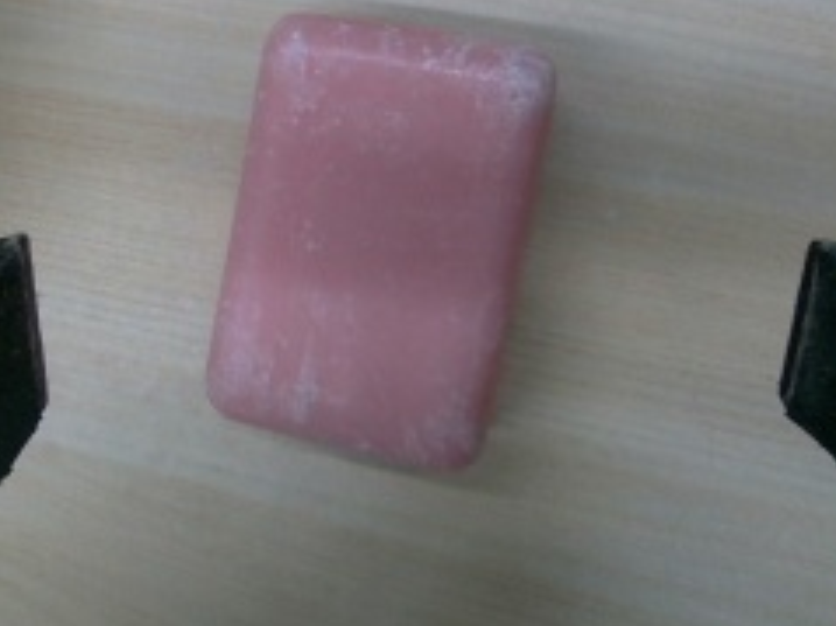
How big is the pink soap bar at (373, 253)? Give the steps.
Real size ≈ 7.5 cm
Edges: (337, 444), (417, 29)
Apparent size = sqrt((417 - 337)^2 + (444 - 29)^2) = 423 px
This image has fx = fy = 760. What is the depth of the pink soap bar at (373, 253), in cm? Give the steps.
Depth = focal length * real size / apparent size = 760 * 7.5 / 423 = 13.5 cm
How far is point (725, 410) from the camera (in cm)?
14.9
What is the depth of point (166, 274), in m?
0.172
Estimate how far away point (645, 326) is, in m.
0.152
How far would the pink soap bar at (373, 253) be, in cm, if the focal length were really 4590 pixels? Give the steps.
Depth = focal length * real size / apparent size = 4590 * 7.5 / 423 = 81.4 cm
